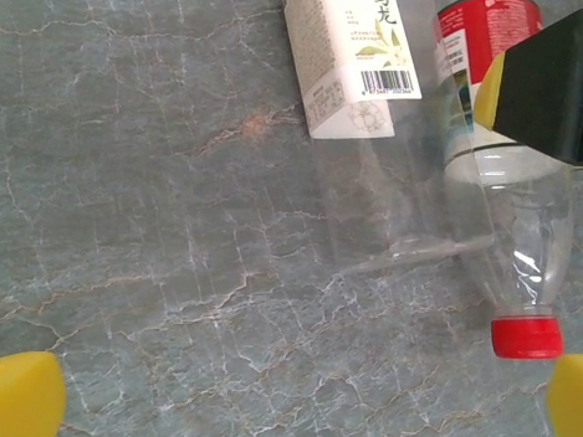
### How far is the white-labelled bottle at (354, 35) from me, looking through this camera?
about 213mm

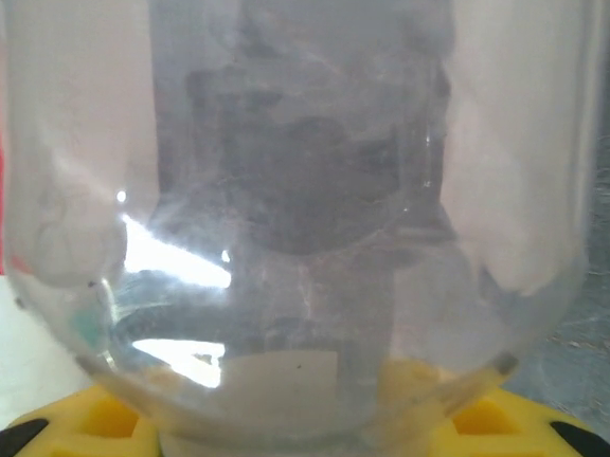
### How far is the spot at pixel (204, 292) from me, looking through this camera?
about 144mm

